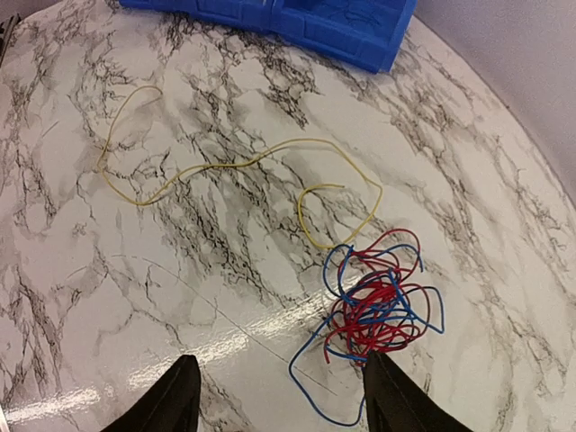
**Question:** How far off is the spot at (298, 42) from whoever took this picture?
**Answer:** 0.350 m

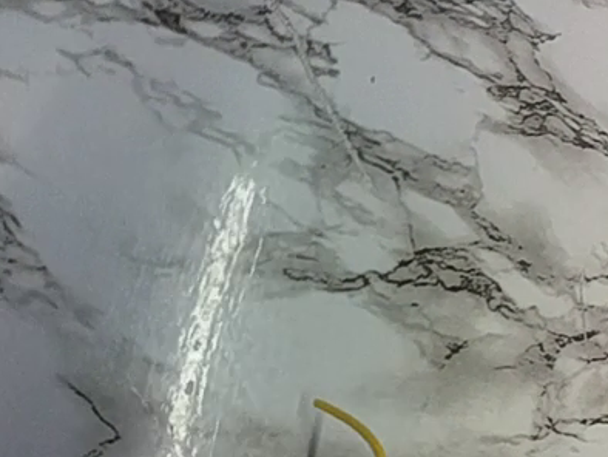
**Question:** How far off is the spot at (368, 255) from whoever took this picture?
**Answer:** 0.125 m

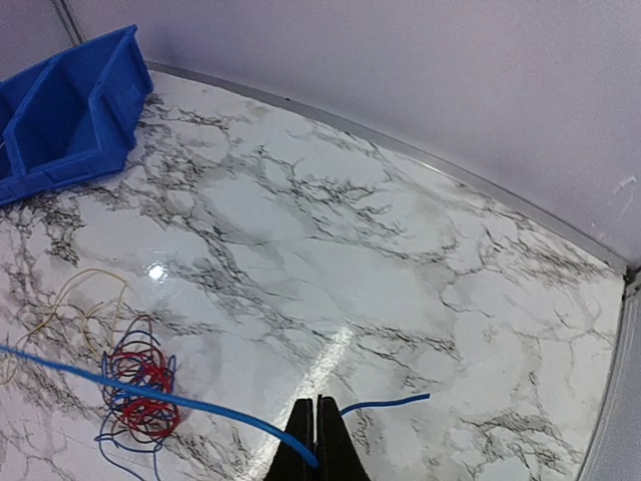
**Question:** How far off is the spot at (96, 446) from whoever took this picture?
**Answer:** 0.235 m

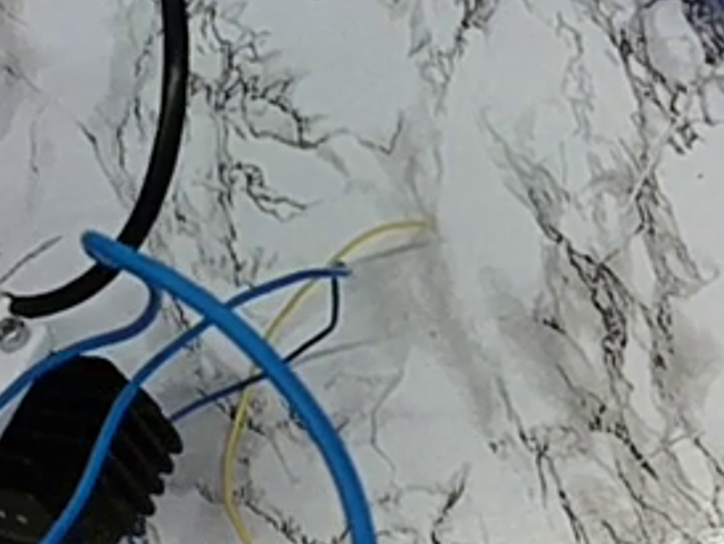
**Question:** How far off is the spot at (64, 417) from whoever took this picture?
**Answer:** 0.166 m

